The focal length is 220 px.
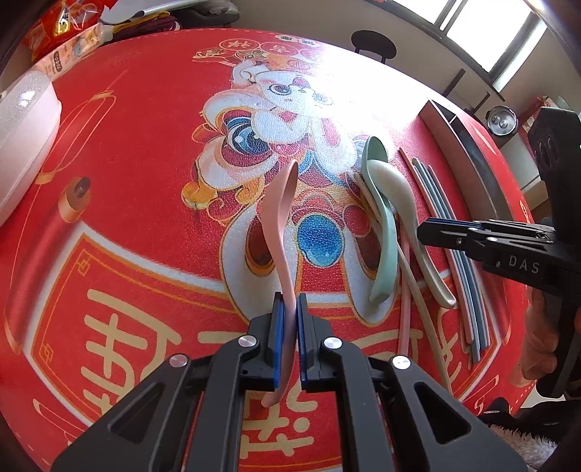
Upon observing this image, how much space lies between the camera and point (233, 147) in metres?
0.170

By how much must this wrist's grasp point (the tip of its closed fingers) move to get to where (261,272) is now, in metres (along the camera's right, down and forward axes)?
(-0.016, -0.016, 0.005)

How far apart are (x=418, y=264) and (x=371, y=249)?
0.049 metres

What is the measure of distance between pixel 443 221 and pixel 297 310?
0.442 feet

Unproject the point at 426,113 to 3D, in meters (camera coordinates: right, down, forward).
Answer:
(0.234, -0.217, 0.279)

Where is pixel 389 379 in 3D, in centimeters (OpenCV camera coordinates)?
(3.6, 4.9, 6.3)

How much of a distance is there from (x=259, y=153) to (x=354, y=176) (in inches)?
3.33

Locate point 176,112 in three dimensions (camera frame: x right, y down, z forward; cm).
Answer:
(-11.1, -12.8, 17.5)

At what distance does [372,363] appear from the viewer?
0.240 ft

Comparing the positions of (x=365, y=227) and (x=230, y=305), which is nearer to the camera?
(x=230, y=305)

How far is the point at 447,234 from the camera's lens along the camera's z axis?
13.1cm

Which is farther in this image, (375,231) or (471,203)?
(471,203)

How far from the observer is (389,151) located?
0.219m

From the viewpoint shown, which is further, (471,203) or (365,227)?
(471,203)

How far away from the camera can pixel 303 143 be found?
18.9 centimetres

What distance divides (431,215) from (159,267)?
0.242 meters

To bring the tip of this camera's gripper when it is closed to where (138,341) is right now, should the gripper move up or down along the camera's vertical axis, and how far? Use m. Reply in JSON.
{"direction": "down", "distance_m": 0.024}

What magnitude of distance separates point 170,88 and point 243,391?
29.1 centimetres

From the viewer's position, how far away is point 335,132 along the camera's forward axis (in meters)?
0.208

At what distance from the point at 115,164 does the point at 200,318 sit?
0.485ft

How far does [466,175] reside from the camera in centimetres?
22.1

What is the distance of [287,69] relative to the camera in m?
0.252

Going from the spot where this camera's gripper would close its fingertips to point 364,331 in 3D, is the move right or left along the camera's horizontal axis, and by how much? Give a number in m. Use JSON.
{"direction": "right", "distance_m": 0.051}

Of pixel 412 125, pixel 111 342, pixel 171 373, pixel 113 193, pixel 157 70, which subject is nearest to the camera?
pixel 171 373

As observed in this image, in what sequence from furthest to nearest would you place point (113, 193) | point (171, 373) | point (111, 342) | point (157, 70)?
1. point (157, 70)
2. point (113, 193)
3. point (111, 342)
4. point (171, 373)

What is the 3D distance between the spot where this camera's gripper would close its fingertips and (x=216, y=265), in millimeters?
48

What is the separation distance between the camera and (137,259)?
0.119m
